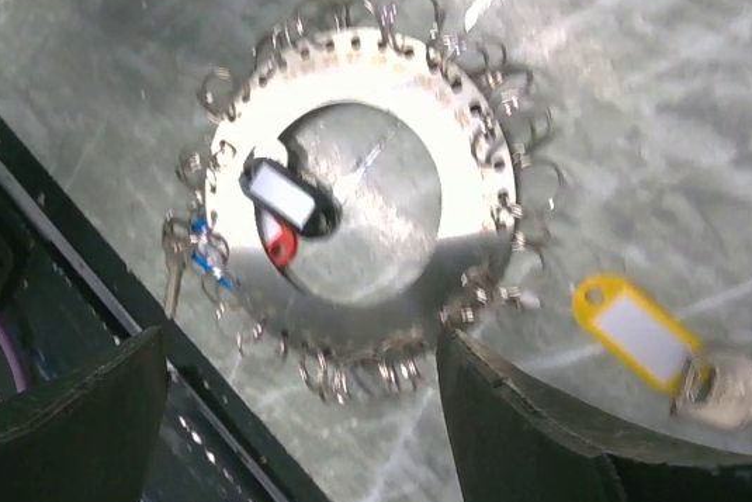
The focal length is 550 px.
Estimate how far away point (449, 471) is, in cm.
23.0
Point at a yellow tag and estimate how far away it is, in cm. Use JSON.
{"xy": [638, 332], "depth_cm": 18.9}
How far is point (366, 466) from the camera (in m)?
0.249
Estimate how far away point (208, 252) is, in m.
0.275
